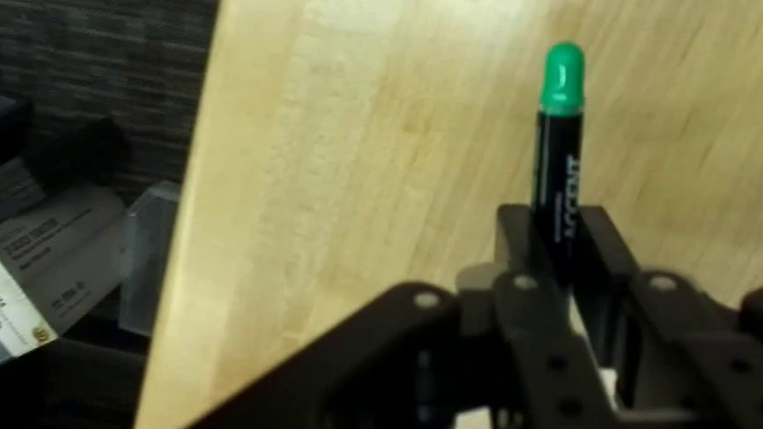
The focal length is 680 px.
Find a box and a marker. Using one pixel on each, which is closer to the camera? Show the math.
Box: at (0, 297), depth ~ 111.4 cm
Marker: at (559, 115), depth ~ 15.6 cm
Comparison: 15.6 < 111.4
Closer: marker
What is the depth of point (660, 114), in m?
0.19
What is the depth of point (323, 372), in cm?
9.9
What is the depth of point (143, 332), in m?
1.42
